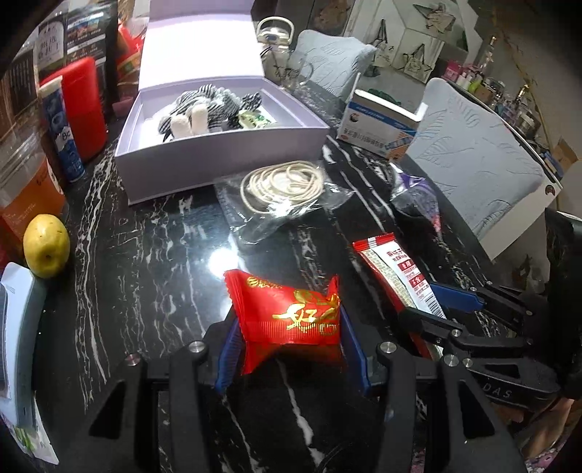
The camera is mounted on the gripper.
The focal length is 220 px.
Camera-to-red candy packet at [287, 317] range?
Roughly 4 inches.
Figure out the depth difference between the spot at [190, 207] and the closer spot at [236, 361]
Roughly 4 inches.
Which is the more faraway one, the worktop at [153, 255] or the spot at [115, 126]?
The spot at [115, 126].
